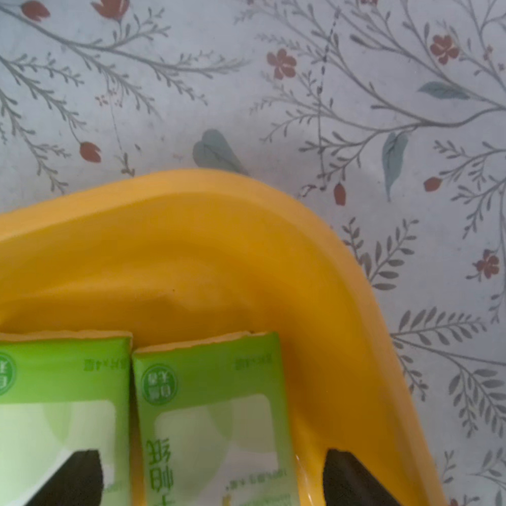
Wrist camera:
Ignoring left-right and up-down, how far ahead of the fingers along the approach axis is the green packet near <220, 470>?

1.4 centimetres

